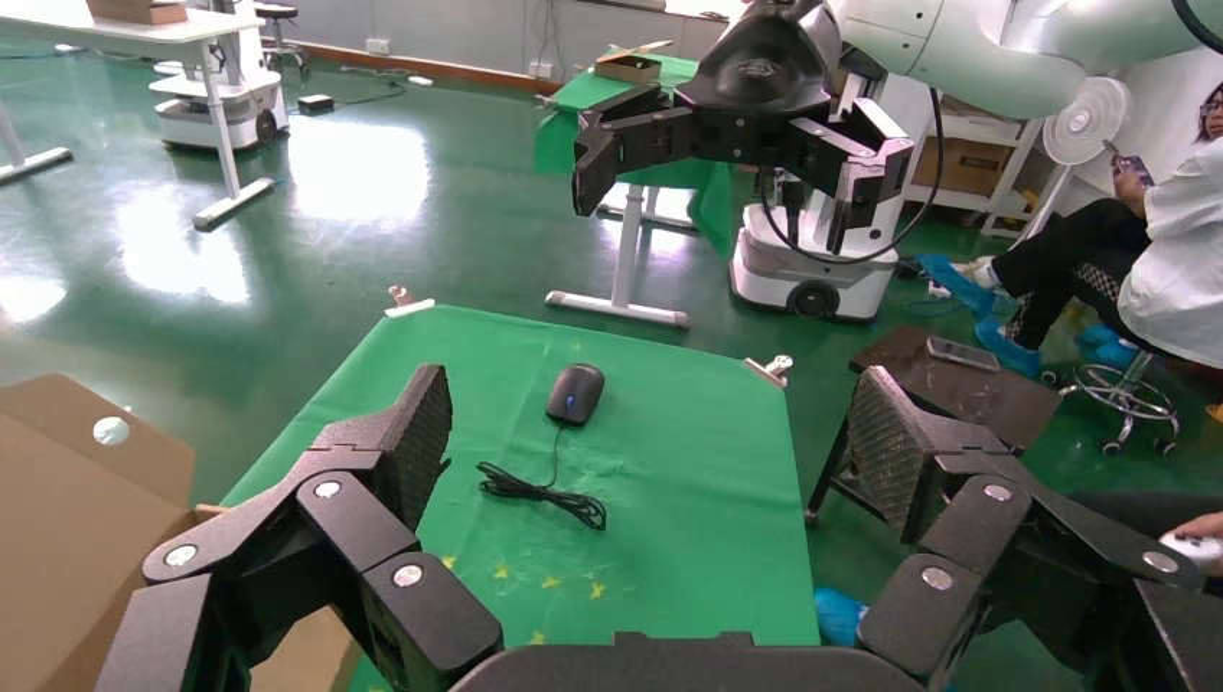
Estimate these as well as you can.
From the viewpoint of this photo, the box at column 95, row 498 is 47 cm away.
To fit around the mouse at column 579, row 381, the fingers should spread 6 cm.
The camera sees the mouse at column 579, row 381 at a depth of 81 cm.
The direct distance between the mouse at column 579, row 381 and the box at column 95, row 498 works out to 49 cm.
